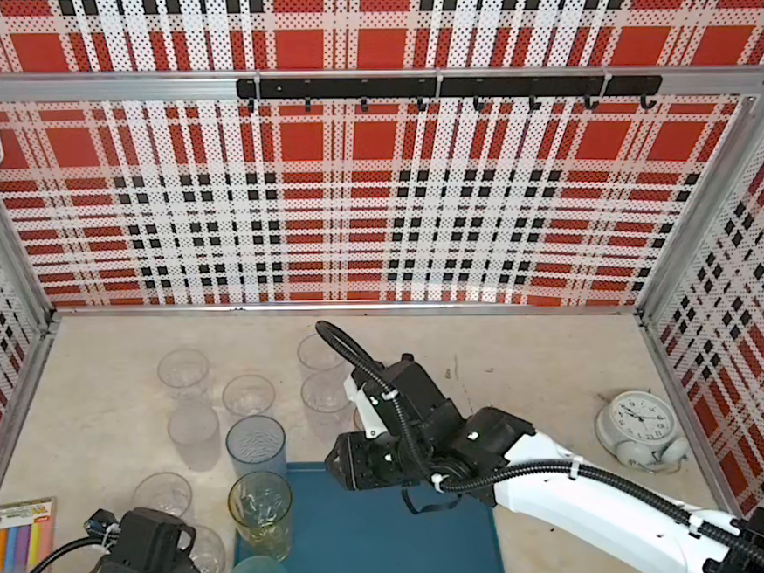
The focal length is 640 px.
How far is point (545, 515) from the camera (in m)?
0.549
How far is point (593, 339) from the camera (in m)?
1.192
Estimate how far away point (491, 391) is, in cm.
112.2
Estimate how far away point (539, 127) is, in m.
0.994
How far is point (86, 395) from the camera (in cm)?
111.4
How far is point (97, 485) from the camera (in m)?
1.006
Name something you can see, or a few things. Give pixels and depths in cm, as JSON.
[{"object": "blue textured plastic cup", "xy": [255, 442], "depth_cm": 94.2}, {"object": "clear cup", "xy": [246, 395], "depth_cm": 108.1}, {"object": "clear cup middle row", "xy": [248, 395], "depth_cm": 108.2}, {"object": "black hook rail", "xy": [422, 89], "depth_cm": 89.6}]
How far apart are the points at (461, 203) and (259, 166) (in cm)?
35.6
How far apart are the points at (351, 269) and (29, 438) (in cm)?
65.1
